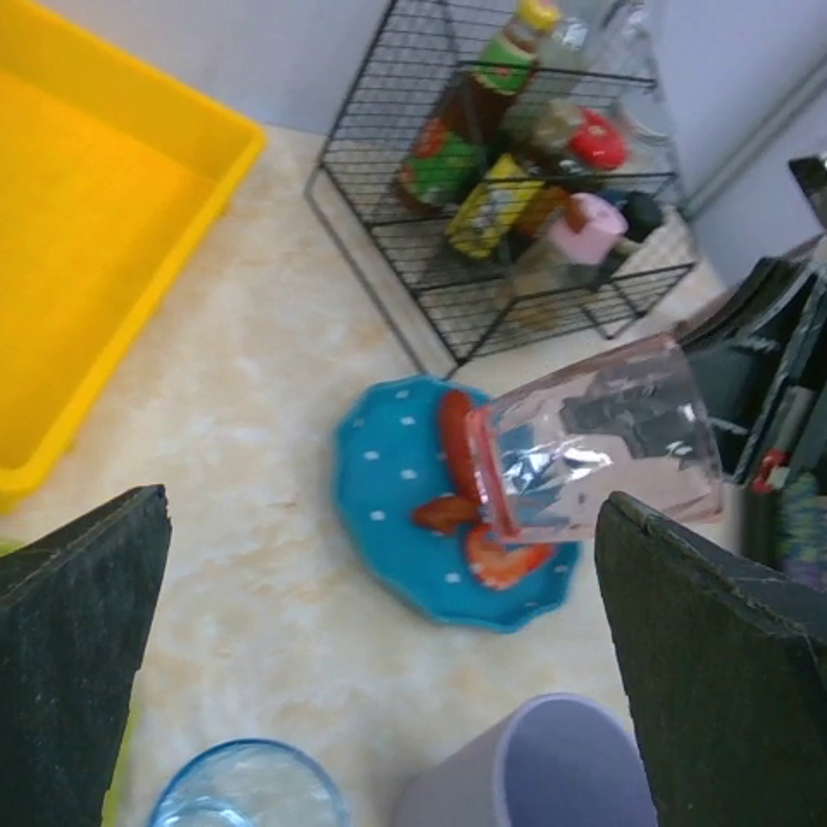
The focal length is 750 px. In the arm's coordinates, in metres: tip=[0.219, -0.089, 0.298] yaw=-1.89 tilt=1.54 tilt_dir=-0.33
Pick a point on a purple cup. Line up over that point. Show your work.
Purple cup: pixel (552, 771)
Spot straight below the gripper: (132, 794)
Offset right in the image ≈ 0.191 m
Offset up in the image ≈ 0.014 m
Image right, in the arm's axes = (cos(yaw), sin(yaw)) = (cos(-1.89), sin(-1.89)) = (-0.314, -0.949)
Image up, in the arm's axes = (-sin(yaw), cos(yaw)) = (0.949, -0.314)
Move = offset right × image right + offset up × image up = 0.191 × (-0.314, -0.949) + 0.014 × (0.949, -0.314) = (-0.047, -0.186) m
Target = tip + move = (0.219, -0.089) + (-0.047, -0.186) = (0.172, -0.275) m
Distance to move = √((-0.047)² + (-0.186)²) = 0.192 m
Lined up before moving (within 0.02 m)? 0.192 ≥ 0.02, so no
